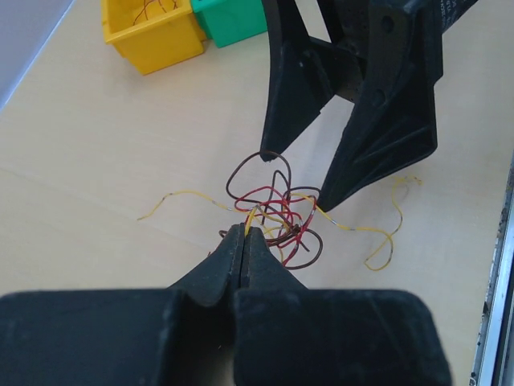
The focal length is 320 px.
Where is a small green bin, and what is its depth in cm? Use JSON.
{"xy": [229, 22], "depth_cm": 42.6}
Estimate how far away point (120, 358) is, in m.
0.030
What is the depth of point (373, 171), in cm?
19.3
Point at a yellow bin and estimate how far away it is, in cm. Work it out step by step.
Pixel: (157, 34)
Opposite edges: (104, 37), (204, 37)
Size in pixels = 204 - 104 = 100 px
True size ≈ 13.1 cm
Depth = focal length · true size / size in pixels = 320 · 13.1 / 100 = 41.9 cm
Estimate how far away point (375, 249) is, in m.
0.328
